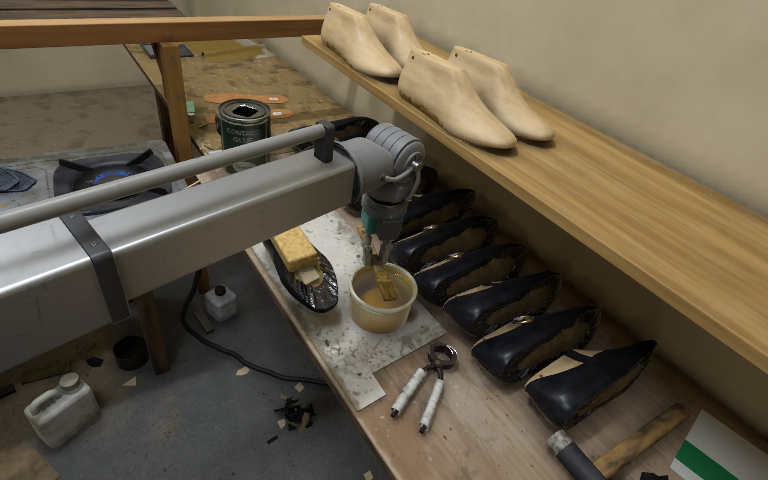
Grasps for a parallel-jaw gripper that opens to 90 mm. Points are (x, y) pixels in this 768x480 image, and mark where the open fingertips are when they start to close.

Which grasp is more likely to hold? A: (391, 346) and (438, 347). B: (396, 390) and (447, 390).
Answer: B

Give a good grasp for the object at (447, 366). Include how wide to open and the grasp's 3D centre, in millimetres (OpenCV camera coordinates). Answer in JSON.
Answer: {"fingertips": [[406, 374], [447, 397]], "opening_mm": 71, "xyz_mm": [66, 225, 713]}

